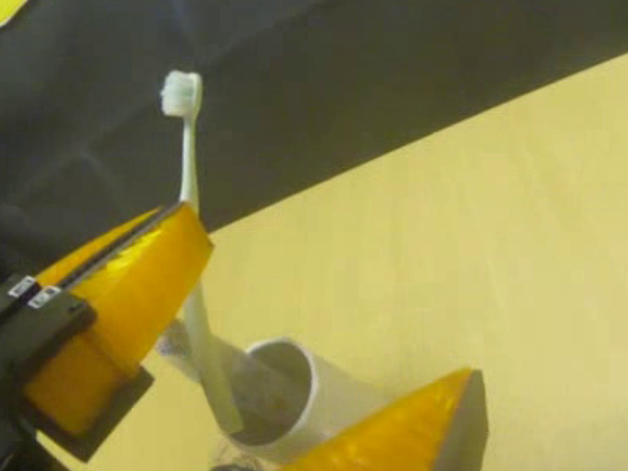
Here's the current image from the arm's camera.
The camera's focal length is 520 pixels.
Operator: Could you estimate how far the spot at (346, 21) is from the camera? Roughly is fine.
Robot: 21 in
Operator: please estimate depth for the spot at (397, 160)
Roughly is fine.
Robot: 20 in
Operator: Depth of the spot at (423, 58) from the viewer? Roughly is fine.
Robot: 21 in
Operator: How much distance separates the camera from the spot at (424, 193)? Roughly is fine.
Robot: 17 in
